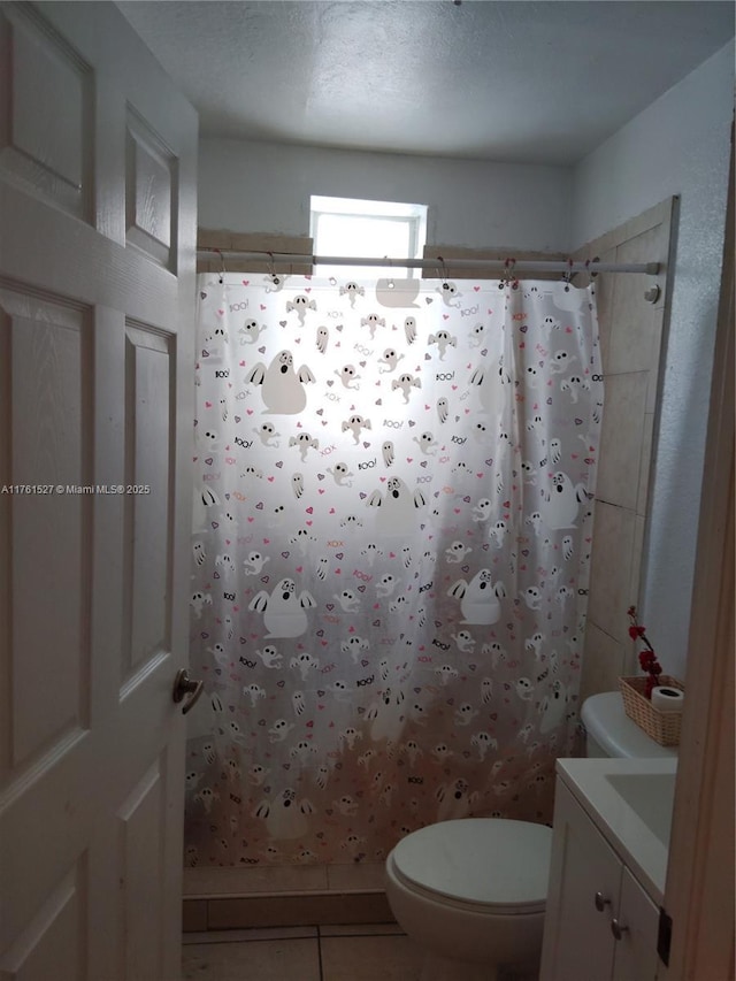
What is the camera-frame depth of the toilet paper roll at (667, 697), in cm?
151.9
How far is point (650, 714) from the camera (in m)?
1.571
